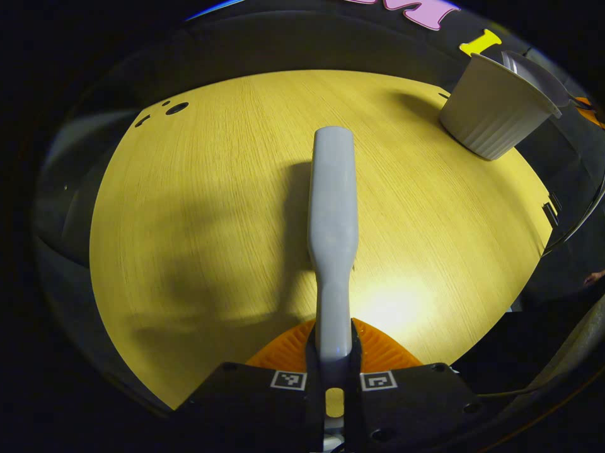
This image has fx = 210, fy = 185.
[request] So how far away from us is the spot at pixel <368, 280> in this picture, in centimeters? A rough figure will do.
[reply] Roughly 18 centimeters.
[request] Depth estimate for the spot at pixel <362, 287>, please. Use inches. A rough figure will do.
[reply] I'd say 7 inches.
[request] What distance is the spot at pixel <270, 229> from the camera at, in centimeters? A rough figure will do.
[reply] About 20 centimeters from the camera.
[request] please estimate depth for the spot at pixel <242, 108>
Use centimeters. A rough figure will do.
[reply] It's about 28 centimeters away.
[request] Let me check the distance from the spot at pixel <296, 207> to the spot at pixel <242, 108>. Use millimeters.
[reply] The distance is about 241 millimeters.
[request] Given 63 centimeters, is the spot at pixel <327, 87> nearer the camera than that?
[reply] Yes.
